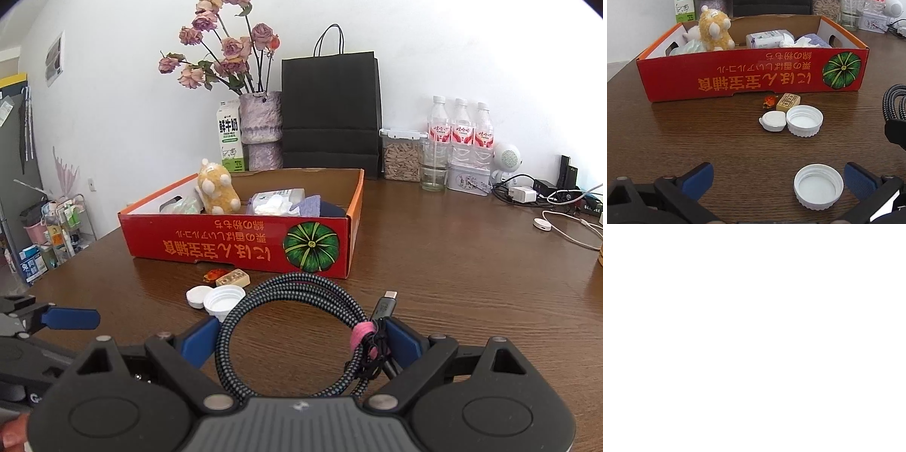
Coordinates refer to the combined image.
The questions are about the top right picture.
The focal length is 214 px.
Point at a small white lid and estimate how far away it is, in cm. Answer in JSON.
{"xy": [773, 120], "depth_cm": 24.0}
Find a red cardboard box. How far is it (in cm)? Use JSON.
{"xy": [751, 75], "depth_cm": 27.8}
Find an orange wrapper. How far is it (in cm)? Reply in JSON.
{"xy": [769, 101], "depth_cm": 26.7}
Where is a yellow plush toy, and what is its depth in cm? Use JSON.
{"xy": [715, 30], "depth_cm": 34.0}
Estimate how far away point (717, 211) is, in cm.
16.2
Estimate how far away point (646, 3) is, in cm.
70.2
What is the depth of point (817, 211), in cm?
16.3
